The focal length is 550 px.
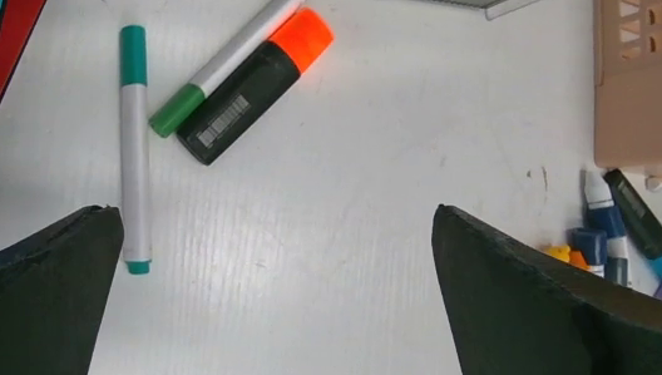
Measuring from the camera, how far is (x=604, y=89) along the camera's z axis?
0.431m

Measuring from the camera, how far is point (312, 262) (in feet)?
1.035

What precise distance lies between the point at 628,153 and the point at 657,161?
0.069ft

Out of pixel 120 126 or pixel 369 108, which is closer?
pixel 120 126

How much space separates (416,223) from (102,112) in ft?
0.657

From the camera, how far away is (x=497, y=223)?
385mm

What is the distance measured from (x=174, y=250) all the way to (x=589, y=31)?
14.38 inches

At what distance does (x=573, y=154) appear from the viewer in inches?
16.78

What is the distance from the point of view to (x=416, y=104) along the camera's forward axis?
0.357 m

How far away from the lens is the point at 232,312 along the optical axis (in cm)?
29.1

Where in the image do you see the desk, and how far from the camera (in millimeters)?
(272, 222), 304 millimeters

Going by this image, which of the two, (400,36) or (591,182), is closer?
(400,36)

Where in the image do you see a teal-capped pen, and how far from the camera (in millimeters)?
(134, 146), 262 millimeters

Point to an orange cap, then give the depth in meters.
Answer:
(304, 38), 0.299 meters

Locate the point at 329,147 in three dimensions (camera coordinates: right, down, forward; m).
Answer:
(-0.002, -0.024, 0.324)

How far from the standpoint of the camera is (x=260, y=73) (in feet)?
0.942

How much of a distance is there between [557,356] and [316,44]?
0.244m

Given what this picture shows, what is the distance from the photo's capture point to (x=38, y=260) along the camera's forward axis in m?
0.098

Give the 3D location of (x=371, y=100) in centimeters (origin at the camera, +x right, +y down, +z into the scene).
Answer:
(2.4, -5.4, 33.9)

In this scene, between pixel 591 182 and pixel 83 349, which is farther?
pixel 591 182

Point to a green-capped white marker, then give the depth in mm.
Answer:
(231, 58), 287 mm
